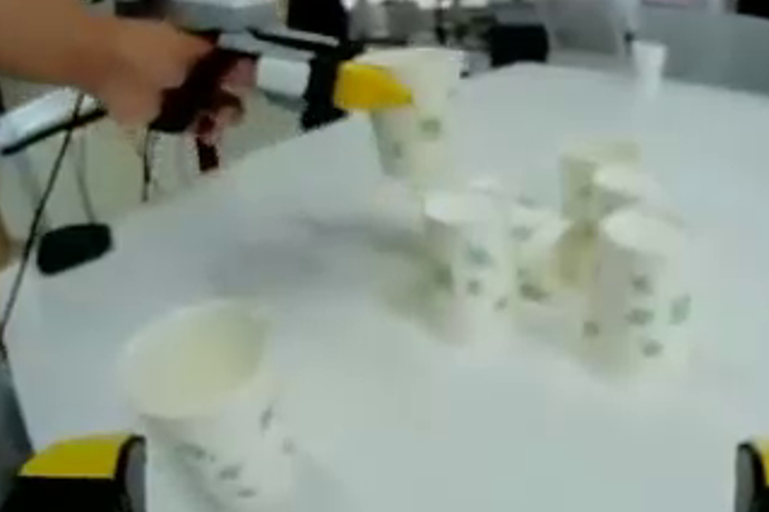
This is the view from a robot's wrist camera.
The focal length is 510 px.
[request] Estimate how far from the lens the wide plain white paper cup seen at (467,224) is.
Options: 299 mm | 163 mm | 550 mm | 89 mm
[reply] 299 mm
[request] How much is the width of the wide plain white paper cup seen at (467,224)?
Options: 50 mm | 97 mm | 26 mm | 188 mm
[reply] 50 mm
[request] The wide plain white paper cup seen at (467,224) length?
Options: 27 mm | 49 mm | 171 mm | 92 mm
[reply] 92 mm
